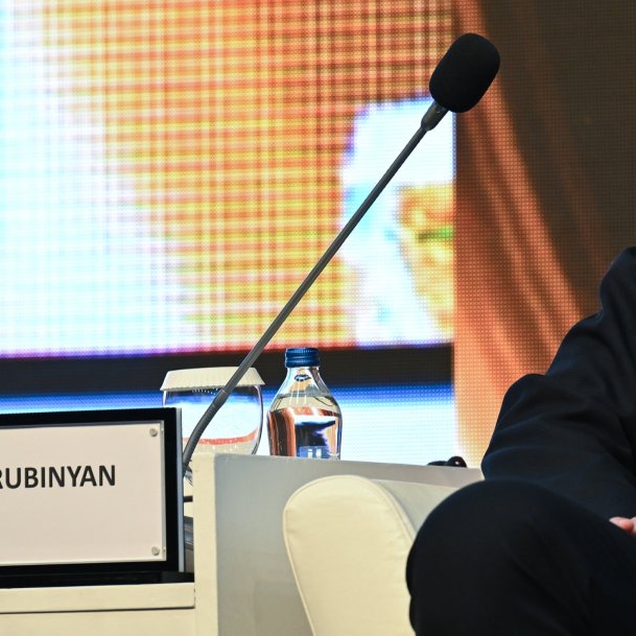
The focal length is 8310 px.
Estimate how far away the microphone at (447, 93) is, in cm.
605.2
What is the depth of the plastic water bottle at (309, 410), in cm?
638.8
